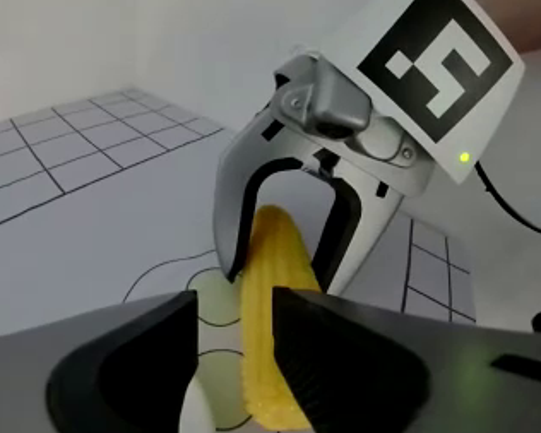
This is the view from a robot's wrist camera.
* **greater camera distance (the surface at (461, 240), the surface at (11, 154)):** the surface at (461, 240)
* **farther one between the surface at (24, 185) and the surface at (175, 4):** the surface at (175, 4)
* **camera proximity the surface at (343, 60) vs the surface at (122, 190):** the surface at (343, 60)
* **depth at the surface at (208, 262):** 19.5 centimeters
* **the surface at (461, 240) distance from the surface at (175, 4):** 53.7 centimeters
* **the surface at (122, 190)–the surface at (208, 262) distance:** 11.2 centimeters
